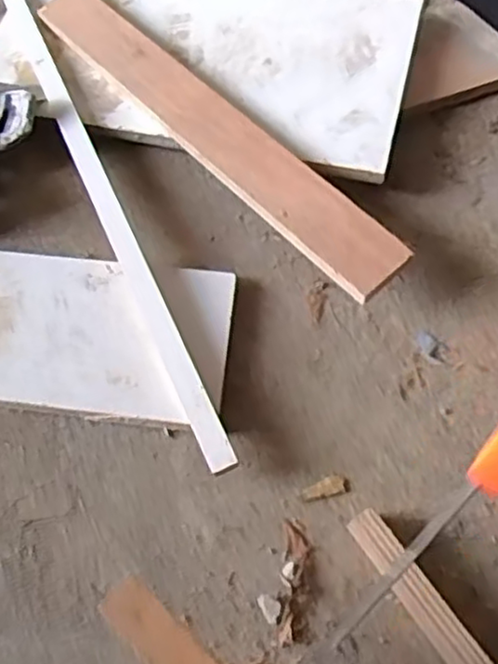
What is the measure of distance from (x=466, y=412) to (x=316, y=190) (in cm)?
21.0

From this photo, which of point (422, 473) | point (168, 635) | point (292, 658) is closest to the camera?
point (168, 635)

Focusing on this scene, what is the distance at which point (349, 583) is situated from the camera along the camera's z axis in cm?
50.3

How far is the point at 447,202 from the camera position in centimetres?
64.5

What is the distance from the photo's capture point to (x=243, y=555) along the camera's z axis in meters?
0.51

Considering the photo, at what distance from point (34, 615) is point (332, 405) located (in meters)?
0.26

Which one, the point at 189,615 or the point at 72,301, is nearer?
the point at 189,615

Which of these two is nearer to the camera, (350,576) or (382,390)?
(350,576)

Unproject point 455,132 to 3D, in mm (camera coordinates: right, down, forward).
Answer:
(200, -195, 681)

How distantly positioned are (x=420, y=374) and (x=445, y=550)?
0.428ft

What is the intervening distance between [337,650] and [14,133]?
0.49m

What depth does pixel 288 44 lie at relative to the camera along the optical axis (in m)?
0.67

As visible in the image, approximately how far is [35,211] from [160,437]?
251 millimetres

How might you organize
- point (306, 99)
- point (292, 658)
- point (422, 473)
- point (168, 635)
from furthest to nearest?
1. point (306, 99)
2. point (422, 473)
3. point (292, 658)
4. point (168, 635)

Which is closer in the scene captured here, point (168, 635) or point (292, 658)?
point (168, 635)

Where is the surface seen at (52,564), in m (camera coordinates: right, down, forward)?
(-0.141, 0.166, 0.505)

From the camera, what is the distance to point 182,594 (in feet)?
1.64

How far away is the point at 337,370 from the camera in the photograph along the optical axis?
0.57m

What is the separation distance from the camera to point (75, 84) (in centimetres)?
66.5

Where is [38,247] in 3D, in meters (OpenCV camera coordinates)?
(-0.188, -0.076, 0.608)

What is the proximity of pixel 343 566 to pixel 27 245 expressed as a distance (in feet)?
1.21

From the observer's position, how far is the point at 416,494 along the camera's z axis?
20.78 inches

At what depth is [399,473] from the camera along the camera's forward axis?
0.53m
